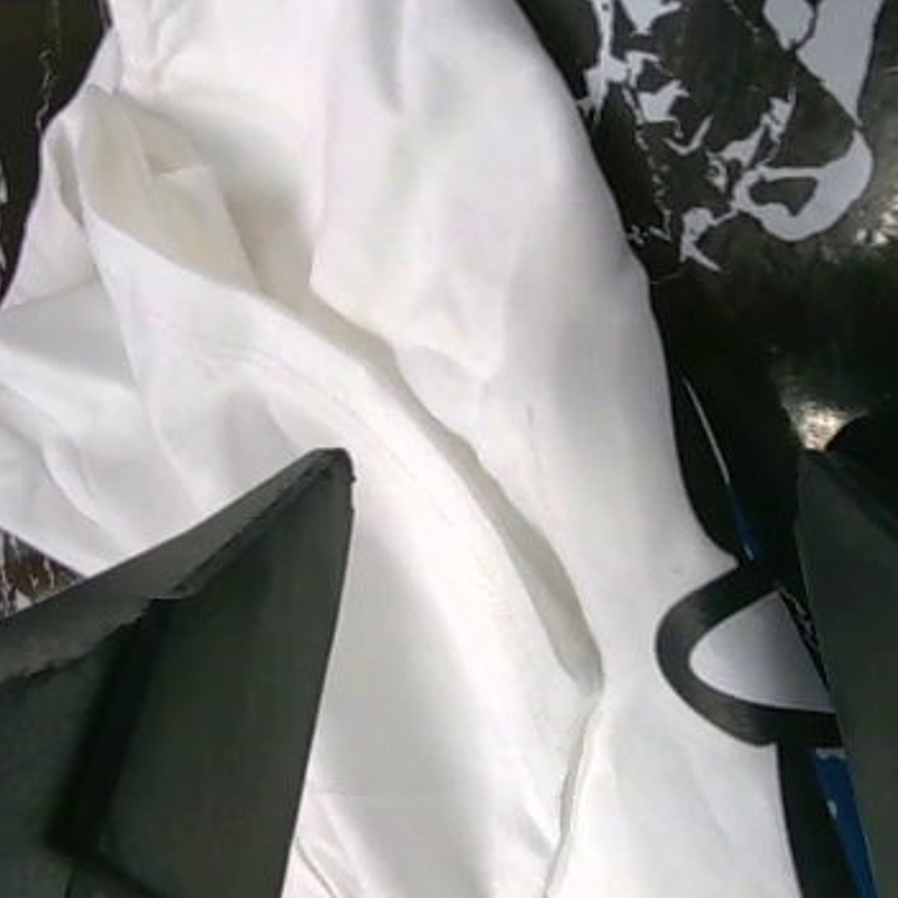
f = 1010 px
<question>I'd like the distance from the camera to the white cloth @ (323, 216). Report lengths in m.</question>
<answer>0.198</answer>
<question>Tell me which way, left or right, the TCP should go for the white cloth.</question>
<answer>left</answer>
